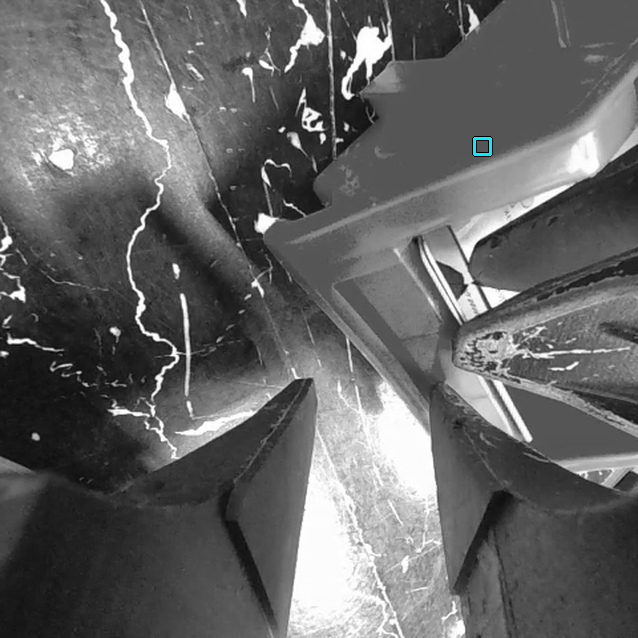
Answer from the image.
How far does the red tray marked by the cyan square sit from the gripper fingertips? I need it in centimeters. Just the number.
7.7
